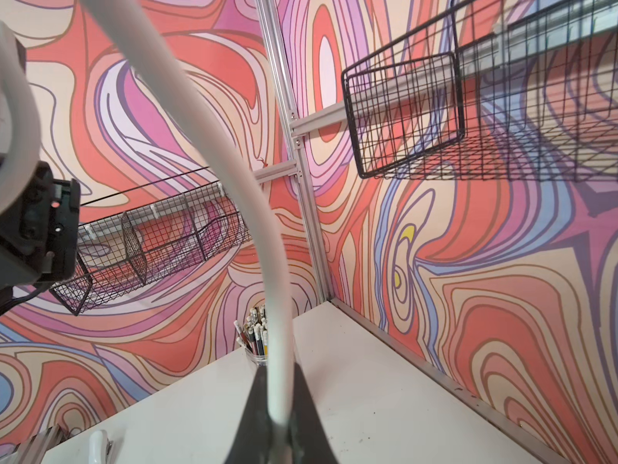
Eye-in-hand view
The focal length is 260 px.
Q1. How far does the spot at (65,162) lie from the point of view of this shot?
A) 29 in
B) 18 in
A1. B

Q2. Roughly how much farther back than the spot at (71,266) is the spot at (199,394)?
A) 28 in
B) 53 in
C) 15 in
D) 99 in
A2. C

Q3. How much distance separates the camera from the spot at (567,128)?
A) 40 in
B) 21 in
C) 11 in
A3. C

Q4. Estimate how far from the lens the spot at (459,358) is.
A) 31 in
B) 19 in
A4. B

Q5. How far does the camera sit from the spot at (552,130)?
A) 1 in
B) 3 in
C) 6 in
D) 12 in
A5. D

